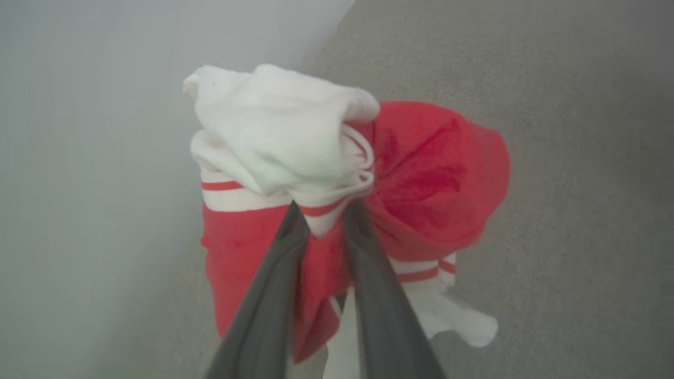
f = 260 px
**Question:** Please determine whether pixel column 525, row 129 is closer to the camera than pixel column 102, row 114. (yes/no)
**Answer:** yes

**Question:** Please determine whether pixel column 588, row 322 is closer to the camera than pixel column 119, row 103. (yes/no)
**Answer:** yes

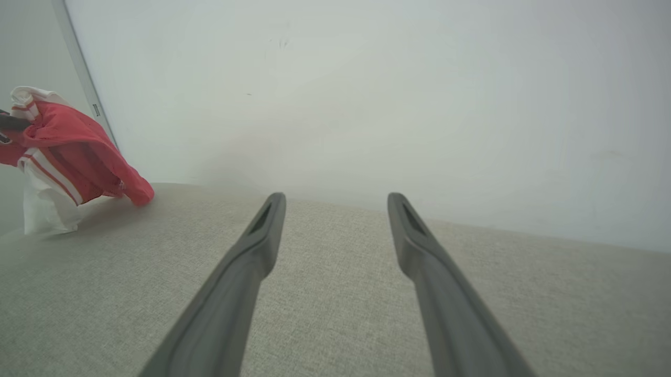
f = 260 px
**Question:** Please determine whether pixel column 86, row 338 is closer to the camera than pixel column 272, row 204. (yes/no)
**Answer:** no

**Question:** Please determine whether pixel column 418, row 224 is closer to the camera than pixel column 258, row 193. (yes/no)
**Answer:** yes

